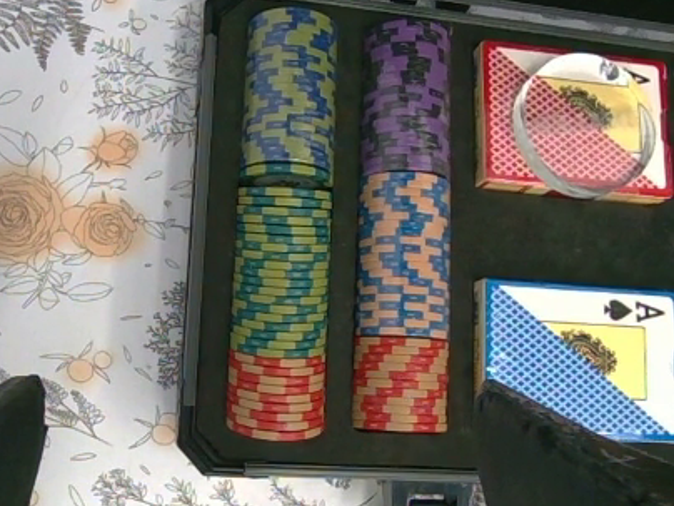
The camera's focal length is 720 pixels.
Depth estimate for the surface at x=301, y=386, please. 27.3 centimeters
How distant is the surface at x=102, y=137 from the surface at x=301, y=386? 15.9 centimeters
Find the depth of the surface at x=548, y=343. 30.6 centimeters
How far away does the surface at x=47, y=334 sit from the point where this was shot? 31.3 centimeters
